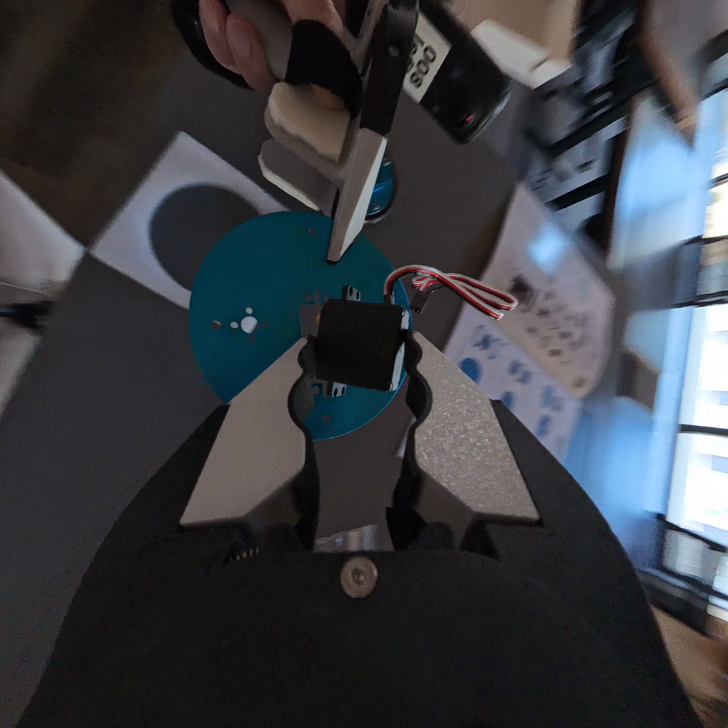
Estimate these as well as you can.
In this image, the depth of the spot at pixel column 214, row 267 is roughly 0.144 m.
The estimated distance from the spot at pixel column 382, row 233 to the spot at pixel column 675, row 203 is 2.300 m.
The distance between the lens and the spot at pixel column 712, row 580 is 1.419 m.
